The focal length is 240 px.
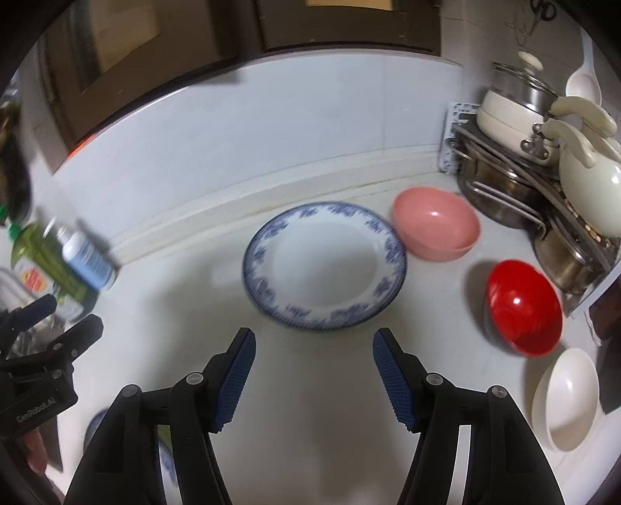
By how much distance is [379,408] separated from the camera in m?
0.201

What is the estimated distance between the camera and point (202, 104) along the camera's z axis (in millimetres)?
245

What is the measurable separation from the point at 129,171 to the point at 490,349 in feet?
1.834

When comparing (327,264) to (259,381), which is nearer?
(259,381)

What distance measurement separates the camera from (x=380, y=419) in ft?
0.637

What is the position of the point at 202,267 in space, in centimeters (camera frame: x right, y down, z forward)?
(-17.1, 0.1, 34.1)

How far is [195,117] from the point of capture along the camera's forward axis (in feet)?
0.841

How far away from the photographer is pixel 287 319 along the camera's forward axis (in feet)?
0.864

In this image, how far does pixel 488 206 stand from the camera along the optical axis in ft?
1.071

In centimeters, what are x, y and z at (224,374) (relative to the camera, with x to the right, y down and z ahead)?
(-3.2, 3.9, 7.6)

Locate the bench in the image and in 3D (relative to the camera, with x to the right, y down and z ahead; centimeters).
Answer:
(311, 389), at (-0.3, 12.5, 22.3)

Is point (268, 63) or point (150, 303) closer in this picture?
point (268, 63)

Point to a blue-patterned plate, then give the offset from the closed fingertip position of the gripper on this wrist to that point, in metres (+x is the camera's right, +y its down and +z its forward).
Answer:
[324,266], offset (0.013, -0.037, 0.187)

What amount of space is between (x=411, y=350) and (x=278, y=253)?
0.218 metres

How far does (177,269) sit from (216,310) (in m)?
0.118

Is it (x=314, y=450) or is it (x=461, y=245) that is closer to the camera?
(x=314, y=450)

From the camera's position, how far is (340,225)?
0.360 metres

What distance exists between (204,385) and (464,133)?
472mm

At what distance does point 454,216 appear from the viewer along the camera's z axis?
30.6cm
